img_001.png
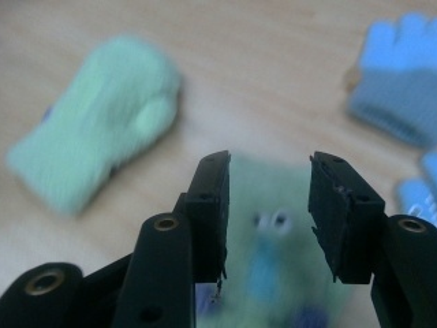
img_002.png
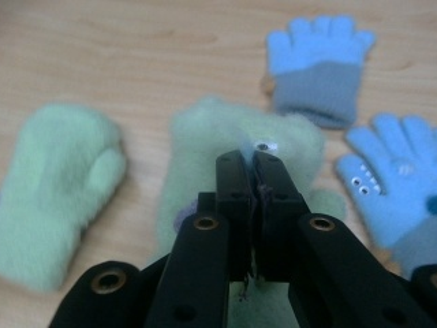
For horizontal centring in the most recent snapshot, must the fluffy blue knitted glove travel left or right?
left
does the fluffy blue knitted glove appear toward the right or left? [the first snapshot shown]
right
